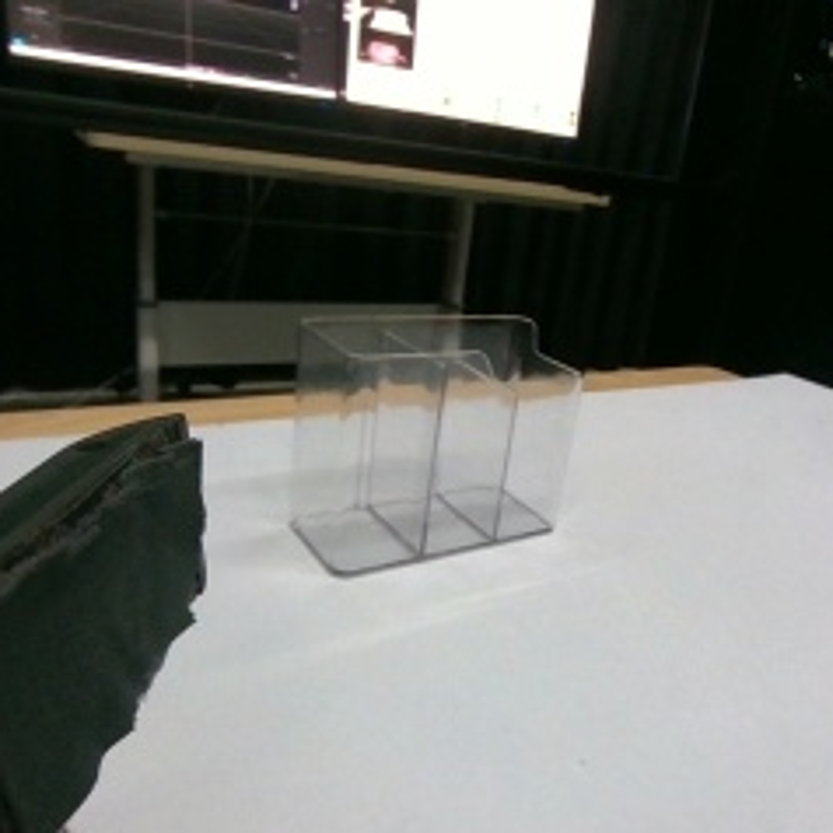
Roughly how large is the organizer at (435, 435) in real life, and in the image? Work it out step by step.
Real size ≈ 13.1 cm
Edges: (295, 446), (568, 446)
Size in the image = 568 - 295 = 273 px
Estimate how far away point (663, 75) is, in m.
2.561
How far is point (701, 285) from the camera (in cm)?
168.8
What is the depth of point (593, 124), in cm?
249.7
